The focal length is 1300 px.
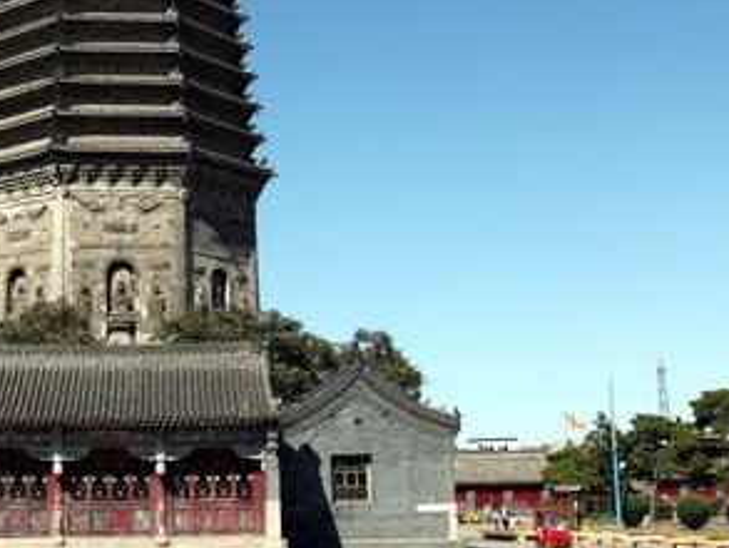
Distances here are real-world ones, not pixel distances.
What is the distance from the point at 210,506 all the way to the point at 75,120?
2457cm

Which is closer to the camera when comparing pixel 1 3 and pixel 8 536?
pixel 8 536

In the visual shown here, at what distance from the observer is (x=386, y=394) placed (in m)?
45.4

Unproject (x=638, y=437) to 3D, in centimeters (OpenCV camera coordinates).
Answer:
(1502, 900, 7933)

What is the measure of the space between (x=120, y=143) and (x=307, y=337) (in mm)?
12331

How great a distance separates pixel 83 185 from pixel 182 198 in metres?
4.63

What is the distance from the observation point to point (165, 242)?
58.7 meters

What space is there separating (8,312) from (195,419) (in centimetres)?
2170

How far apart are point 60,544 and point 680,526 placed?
124 ft

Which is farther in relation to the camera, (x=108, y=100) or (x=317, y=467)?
(x=108, y=100)

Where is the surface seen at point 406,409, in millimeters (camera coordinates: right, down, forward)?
(1245, 4498, 45501)

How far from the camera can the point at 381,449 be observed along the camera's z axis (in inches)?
1777

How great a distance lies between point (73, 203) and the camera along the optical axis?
58.2m

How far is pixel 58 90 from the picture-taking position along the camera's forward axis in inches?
2320

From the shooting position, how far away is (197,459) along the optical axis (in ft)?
135

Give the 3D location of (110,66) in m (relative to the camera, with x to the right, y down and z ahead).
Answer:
(-12.03, -9.86, 60.31)

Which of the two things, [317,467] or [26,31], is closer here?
[317,467]

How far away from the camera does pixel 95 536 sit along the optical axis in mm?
40332

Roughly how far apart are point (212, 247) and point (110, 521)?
22316mm

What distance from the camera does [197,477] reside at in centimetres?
4127

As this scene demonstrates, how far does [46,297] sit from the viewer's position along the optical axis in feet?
189
